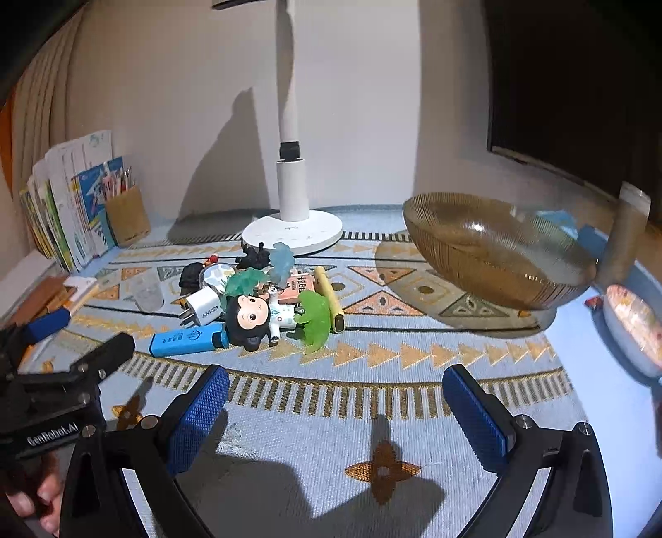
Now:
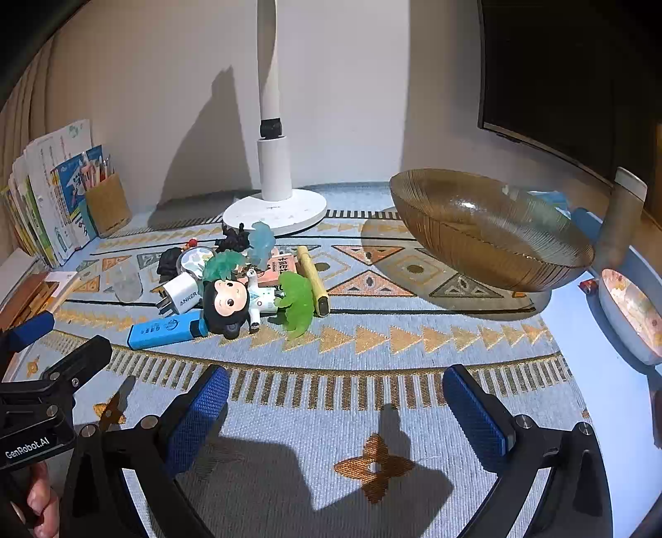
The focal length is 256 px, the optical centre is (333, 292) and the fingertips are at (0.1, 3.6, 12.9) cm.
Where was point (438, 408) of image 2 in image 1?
[444, 419]
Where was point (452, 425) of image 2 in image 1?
[457, 434]
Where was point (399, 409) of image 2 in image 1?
[408, 418]
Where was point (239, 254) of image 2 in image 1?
[261, 272]
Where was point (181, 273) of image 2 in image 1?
[203, 287]
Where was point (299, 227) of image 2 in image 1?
[316, 248]
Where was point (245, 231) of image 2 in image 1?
[265, 250]
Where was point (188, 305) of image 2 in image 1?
[209, 318]
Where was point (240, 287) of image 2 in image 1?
[262, 303]
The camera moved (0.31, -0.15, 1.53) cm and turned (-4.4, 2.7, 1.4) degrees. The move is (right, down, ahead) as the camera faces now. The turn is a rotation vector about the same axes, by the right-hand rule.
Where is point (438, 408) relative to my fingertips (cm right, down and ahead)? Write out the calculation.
In image 1: (444, 419)
Lens distortion: too large to triangulate
Depth ≈ 14.3 cm
Right of the camera ≈ 6.8 cm
Down from the camera ≈ 7.5 cm
Offset = (right, down, depth) − fingertips = (6.8, 7.5, 14.3) − (0.1, 3.6, 12.9) = (6.7, 3.9, 1.4) cm
Would closing now pinch that exact spot? no
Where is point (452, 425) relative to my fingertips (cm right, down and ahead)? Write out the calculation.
In image 1: (457, 434)
Lens distortion: too large to triangulate
Depth ≈ 13.3 cm
Right of the camera ≈ 7.5 cm
Down from the camera ≈ 8.4 cm
Offset = (right, down, depth) − fingertips = (7.5, 8.4, 13.3) − (0.1, 3.6, 12.9) = (7.4, 4.8, 0.4) cm
Would closing now pinch that exact spot? no
